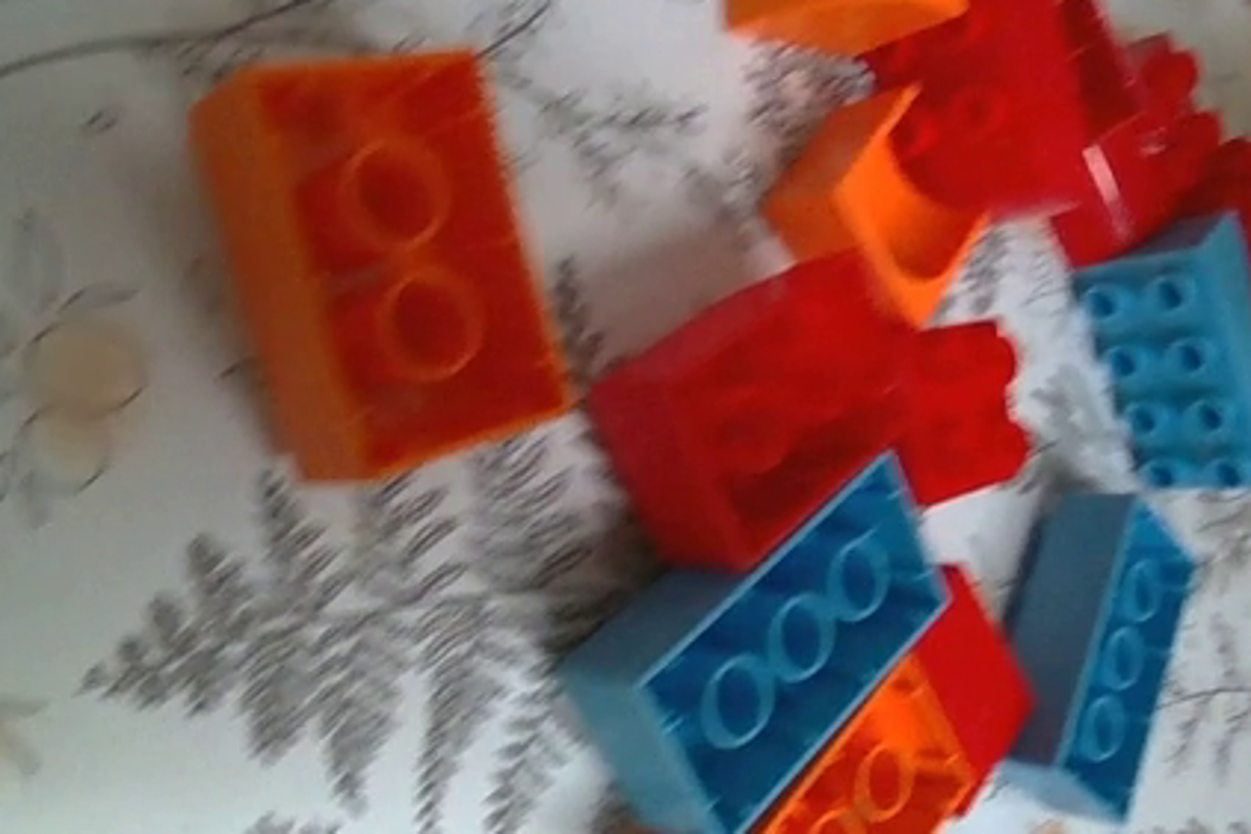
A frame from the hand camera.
### Poking the big orange brick near column 380, row 258 so it moves away from the image's vertical centre line: right or left side?
right

### Would a small pan to the left move the big orange brick near column 380, row 258 closer to the edge of the picture?
no

